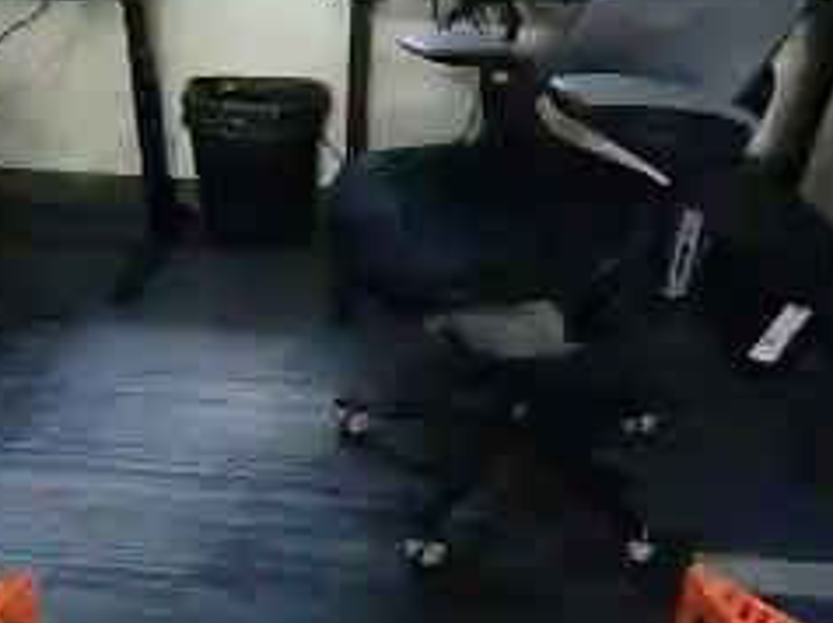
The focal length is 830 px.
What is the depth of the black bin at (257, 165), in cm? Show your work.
Actual size ≈ 43.4 cm
Edges: (257, 78), (257, 246)
Apparent size = 246 - 78 = 168 px
Distance from the camera = focal length × actual size / apparent size = 830 × 43.4 / 168 = 214.4 cm
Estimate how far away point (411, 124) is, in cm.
231.7
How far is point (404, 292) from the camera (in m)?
1.147
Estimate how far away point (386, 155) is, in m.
1.399
